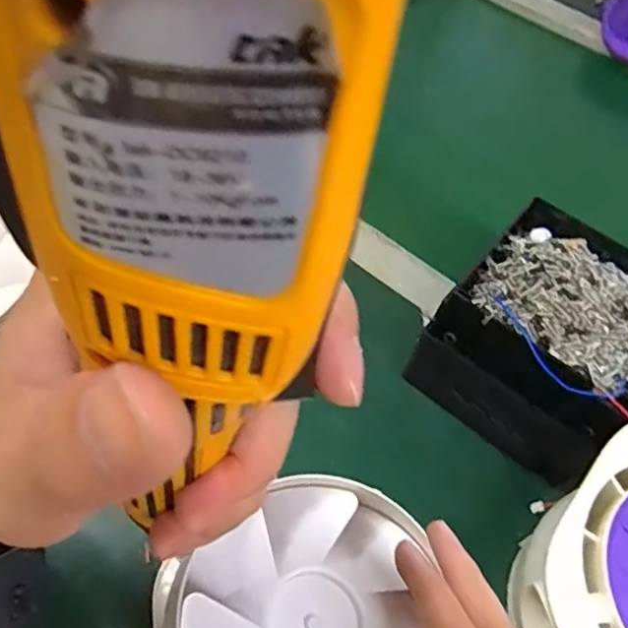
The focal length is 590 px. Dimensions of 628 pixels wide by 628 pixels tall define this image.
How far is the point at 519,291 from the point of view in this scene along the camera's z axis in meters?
0.376

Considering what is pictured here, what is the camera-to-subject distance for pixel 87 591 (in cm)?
30.6

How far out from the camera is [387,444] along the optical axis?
0.385m

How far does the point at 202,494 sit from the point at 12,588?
0.227 m

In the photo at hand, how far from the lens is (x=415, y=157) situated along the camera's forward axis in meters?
0.857

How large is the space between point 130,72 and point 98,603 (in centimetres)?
33.1

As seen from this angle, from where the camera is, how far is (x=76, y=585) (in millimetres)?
305

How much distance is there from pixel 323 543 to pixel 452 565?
5.4cm

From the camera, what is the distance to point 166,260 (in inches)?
2.59

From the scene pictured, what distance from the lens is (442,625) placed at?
0.688 feet

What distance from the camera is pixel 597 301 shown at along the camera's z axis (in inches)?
14.66

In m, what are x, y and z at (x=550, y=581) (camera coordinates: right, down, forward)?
(0.097, 0.112, 0.260)

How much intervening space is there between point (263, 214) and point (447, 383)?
1.071 feet

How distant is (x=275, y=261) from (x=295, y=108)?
0.021 meters

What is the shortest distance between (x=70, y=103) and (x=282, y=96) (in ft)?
0.060

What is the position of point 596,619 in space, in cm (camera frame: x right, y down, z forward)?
(11.3, 12.5, 25.5)

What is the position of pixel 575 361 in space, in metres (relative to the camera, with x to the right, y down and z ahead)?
(0.148, 0.027, 0.358)

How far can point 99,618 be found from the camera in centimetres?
30.4
